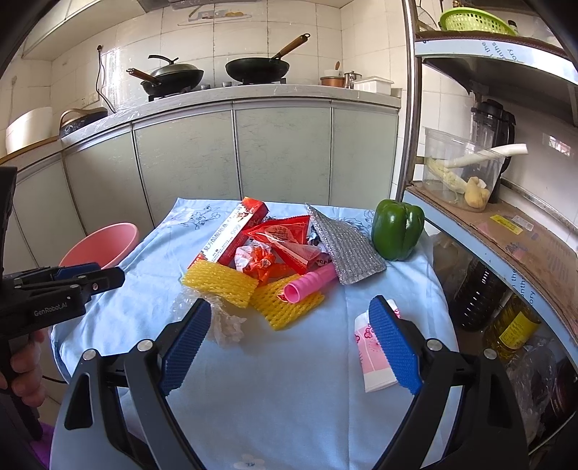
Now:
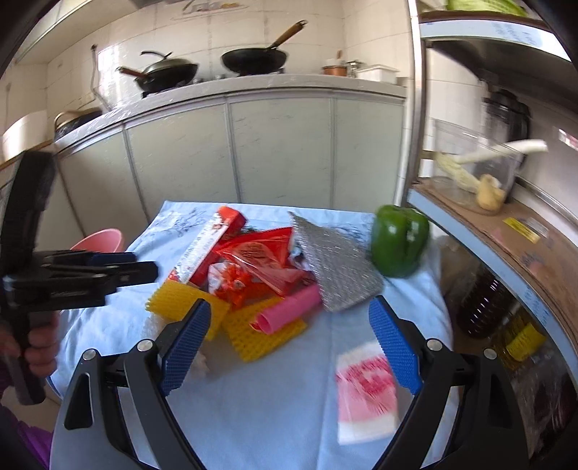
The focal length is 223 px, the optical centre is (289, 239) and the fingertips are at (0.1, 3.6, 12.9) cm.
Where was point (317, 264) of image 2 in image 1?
[332, 246]
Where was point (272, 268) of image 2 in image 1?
[295, 248]
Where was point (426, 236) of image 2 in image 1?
[421, 227]
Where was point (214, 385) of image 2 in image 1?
[248, 352]
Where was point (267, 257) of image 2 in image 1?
[289, 239]
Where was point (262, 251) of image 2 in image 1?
[285, 234]
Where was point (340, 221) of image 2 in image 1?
[345, 216]
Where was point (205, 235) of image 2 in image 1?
[231, 222]
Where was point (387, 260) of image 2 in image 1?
[388, 246]
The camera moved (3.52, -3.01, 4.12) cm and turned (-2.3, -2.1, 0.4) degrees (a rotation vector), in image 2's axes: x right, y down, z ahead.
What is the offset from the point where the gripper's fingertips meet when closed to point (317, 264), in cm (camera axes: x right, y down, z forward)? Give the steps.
In image 1: (332, 246)
Lens distortion: small
Corrected for the turn = (332, 246) rotated by (2.3, 2.1, -0.4) degrees = (341, 237)
Parallax in y = 237 − 264 = -27 px
Pixels from centre = 237 − 239 = -2 px
Depth = (focal length × move down − pixels from centre × move ahead) ÷ parallax = (223 × (-3.01) − (-2) × 4.12) ÷ (-27) = (-671.23 − (-8.24)) ÷ (-27) = -662.99 ÷ (-27) = 24.6 cm
Right of the camera = (x − centre x) × depth ÷ focal length = (317 − 289) × 24.6 ÷ 223 = 3.1 cm
Down from the camera = (y − centre y) × depth ÷ focal length = (264 − 239) × 24.6 ÷ 223 = 2.8 cm
Offset = (right, down, depth) − fingertips = (3.1, 2.8, 24.6) − (0.1, 3.6, 12.9) = (3.0, -0.8, 11.7) cm
Is that point where the fingertips would close? no
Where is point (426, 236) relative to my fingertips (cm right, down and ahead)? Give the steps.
In image 1: (421, 227)
Lens distortion: too large to triangulate
Estimated depth ≈ 23.3 cm
Right of the camera ≈ 16.6 cm
Down from the camera ≈ -0.3 cm
Offset = (right, down, depth) − fingertips = (16.6, -0.3, 23.3) − (0.1, 3.6, 12.9) = (16.5, -3.9, 10.4) cm
Is that point where the fingertips would close? no
